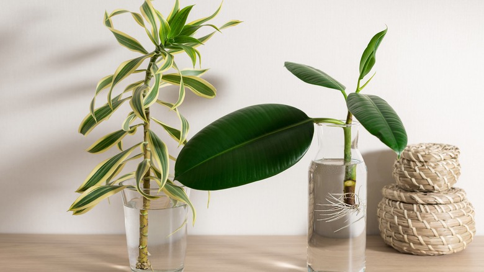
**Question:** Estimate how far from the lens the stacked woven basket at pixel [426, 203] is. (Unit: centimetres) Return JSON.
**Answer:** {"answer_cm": 105.0}

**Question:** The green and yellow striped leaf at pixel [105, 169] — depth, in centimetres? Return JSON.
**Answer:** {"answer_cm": 100.0}

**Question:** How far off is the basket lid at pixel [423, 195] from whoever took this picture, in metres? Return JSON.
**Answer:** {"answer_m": 1.052}

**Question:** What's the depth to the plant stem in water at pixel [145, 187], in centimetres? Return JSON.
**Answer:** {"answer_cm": 100.7}

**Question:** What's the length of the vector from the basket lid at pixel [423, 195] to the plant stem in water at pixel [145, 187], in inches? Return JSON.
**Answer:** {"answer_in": 15.8}

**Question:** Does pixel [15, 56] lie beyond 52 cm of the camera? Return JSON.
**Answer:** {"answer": true}

